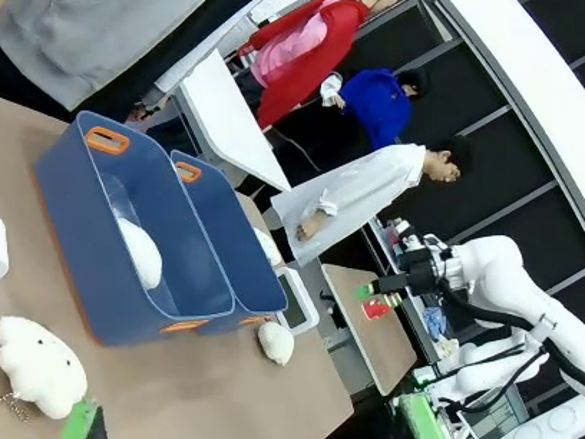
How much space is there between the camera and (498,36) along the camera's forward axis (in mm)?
4103

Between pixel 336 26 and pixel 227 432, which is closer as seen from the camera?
pixel 227 432

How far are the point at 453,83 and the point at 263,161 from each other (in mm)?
3108

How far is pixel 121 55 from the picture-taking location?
770mm

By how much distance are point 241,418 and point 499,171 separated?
13.377ft

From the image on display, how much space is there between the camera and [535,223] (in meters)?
4.134

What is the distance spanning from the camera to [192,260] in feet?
2.334

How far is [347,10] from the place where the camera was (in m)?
2.462

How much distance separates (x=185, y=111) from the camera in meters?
1.494

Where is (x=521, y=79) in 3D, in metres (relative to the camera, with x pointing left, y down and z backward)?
(-1.947, -1.216, -4.041)

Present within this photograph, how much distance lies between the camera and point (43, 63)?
748 mm

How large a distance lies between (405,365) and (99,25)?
2285 mm

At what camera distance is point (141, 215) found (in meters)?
0.751

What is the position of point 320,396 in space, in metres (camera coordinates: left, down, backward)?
(-0.060, 0.357, -1.011)

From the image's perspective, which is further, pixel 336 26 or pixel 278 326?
pixel 336 26

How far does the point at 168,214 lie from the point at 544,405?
13.721 ft

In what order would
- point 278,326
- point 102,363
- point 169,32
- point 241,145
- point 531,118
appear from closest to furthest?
point 102,363
point 169,32
point 278,326
point 241,145
point 531,118

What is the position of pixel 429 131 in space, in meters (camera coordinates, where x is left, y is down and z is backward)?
(-1.205, -0.787, -4.439)

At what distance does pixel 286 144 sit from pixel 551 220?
233.6cm

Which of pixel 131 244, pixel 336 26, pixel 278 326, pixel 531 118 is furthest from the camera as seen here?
pixel 531 118

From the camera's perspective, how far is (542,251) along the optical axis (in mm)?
4105

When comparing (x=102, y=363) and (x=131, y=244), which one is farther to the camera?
(x=131, y=244)

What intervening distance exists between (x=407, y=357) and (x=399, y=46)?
2.930 meters
